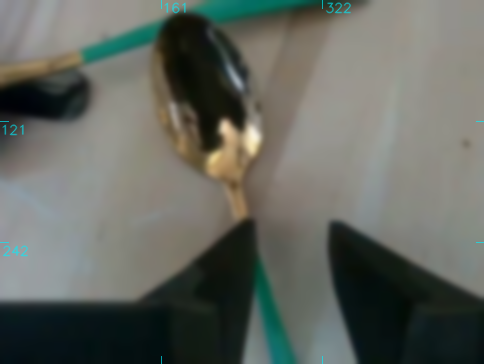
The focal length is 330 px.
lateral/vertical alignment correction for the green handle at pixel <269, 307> Left: 0.008 meters, then down: 0.026 meters.
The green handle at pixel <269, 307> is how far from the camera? Approximately 0.114 meters.
